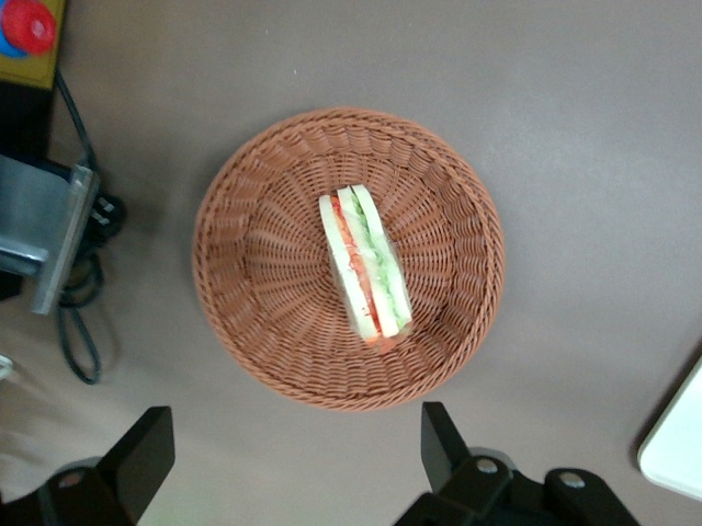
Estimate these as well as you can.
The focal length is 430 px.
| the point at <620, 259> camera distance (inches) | 17 |
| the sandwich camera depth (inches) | 13 |
